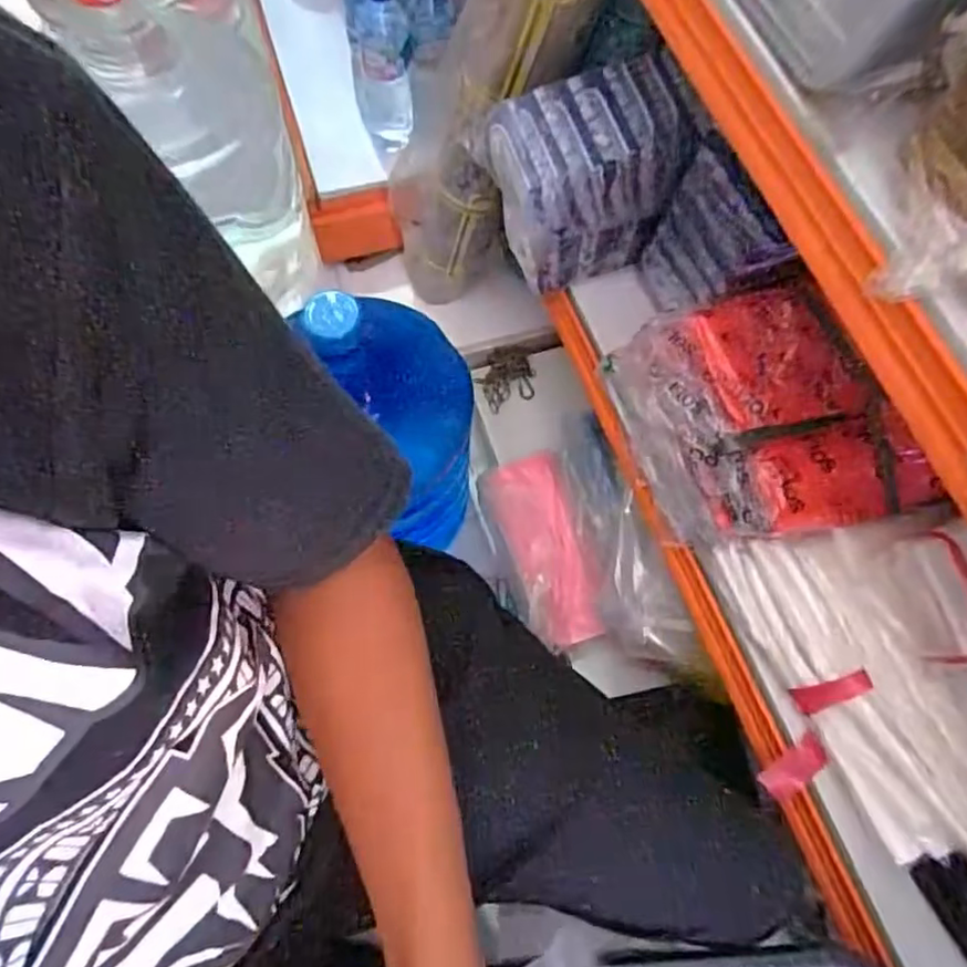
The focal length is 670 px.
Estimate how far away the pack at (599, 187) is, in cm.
68.6
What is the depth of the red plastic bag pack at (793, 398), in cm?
61.7
